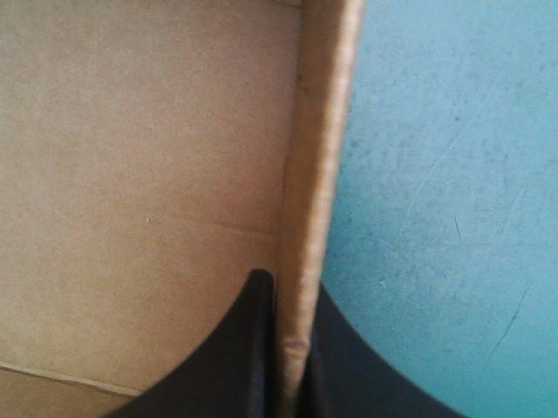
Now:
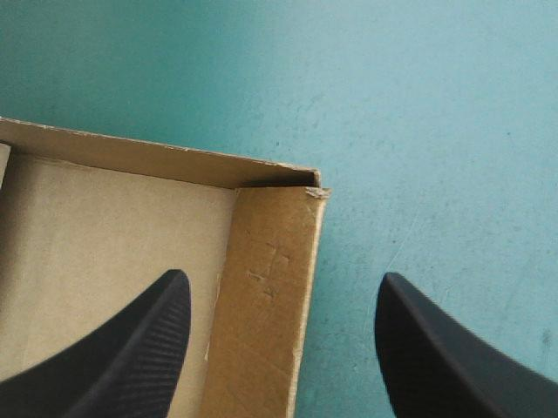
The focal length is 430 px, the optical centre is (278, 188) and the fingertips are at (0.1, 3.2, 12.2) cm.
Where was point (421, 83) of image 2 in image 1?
out of view
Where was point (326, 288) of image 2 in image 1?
[353, 179]
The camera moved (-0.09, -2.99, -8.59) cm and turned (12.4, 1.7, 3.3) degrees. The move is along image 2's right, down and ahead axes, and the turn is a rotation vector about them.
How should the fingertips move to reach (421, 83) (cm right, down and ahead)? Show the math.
Match in image 1: out of view, so can't triangulate
Estimated depth ~ 32.4 cm
Right of the camera = (x - centre x) * depth / focal length = (421 - 278) * 32.4 / 430 = 10.8 cm
Down from the camera = (y - centre y) * depth / focal length = (83 - 188) * 32.4 / 430 = -7.9 cm
Offset = (right, down, depth) - fingertips = (10.8, -7.9, 32.4) - (0.1, 3.2, 12.2) = (10.7, -11.1, 20.2) cm
Is that point where the fingertips would close? no
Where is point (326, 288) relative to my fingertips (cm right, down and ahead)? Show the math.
Match in image 1: (353, 179)
Lens distortion: small
Without the rotation = (353, 179) rotated by (-12.4, -1.7, -3.3) degrees = (343, 269)
Disparity in y = 269 - 288 = -19 px
Pixels from centre = 269 - 188 = 81 px
Depth = (focal length * move down - pixels from centre * move ahead) / disparity = (430 * (-2.99) - 81 * (-8.59)) / (-19) = (-1285.7 - (-695.79)) / (-19) = -589.91 / (-19) = 31.0 cm
Right of the camera = (x - centre x) * depth / focal length = (326 - 278) * 31.0 / 430 = 3.5 cm
Down from the camera = (y - centre y) * depth / focal length = (288 - 188) * 31.0 / 430 = 7.2 cm
Offset = (right, down, depth) - fingertips = (3.5, 7.2, 31.0) - (0.1, 3.2, 12.2) = (3.4, 4.0, 18.8) cm
Is that point where the fingertips would close? no
